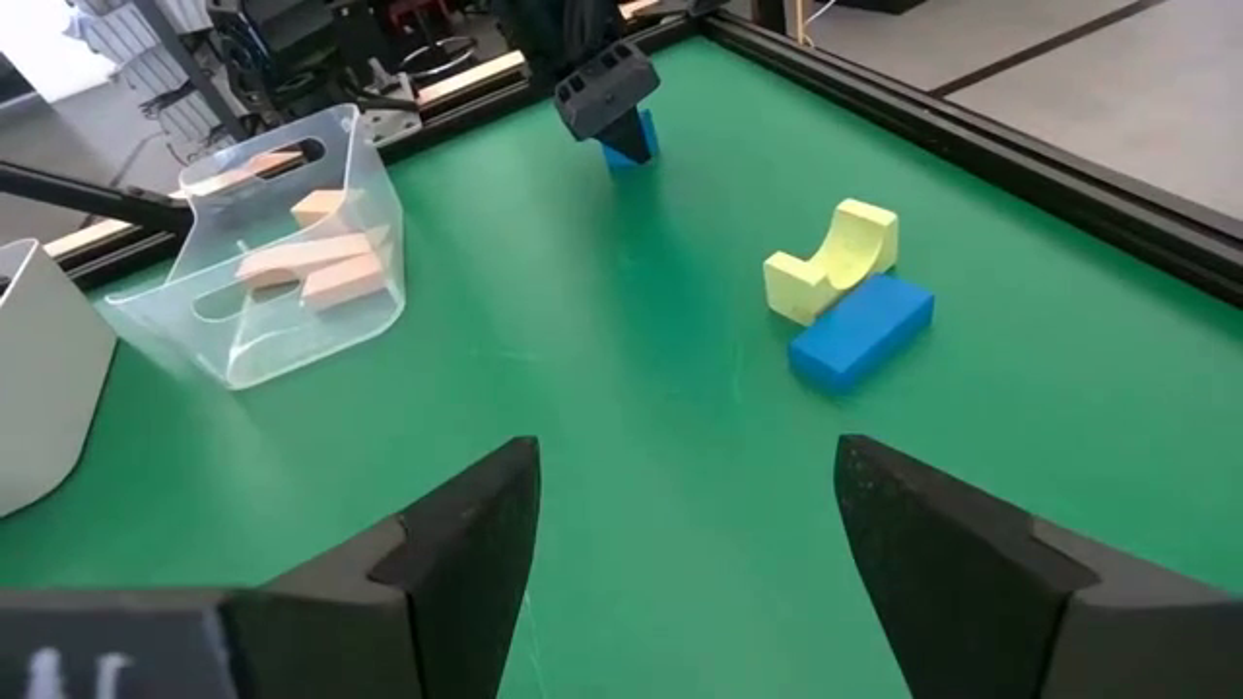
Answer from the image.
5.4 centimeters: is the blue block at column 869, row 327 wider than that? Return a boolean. False
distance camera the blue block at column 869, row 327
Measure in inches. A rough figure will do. 10 inches.
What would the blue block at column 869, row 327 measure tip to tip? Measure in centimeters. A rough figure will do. 6 centimeters.
